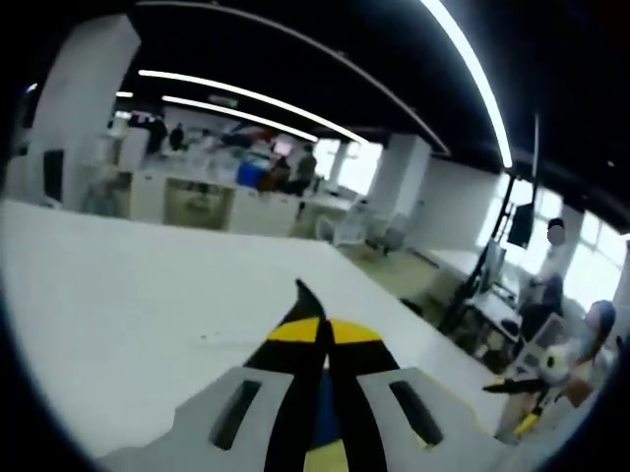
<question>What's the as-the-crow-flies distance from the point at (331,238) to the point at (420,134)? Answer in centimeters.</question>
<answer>346.0 centimeters</answer>
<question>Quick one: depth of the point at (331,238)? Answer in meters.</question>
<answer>2.290 meters</answer>
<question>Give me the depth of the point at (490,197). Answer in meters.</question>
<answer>3.348 meters</answer>
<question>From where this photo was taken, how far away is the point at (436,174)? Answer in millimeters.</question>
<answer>4361 millimeters</answer>
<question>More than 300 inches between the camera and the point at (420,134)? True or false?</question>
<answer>false</answer>
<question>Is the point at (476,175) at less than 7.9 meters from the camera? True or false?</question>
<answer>true</answer>
